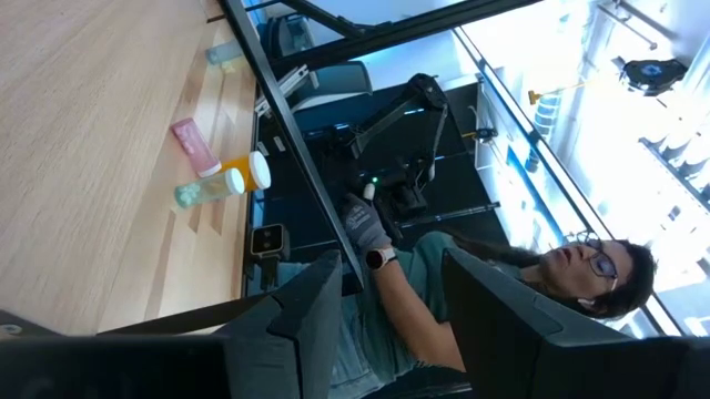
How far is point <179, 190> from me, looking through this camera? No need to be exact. ~36 cm.
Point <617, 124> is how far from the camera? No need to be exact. ~282 cm.
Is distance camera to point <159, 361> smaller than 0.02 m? No.
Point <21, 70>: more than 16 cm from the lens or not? Yes.
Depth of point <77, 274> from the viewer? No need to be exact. ~23 cm.
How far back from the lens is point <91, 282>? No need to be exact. ~24 cm.
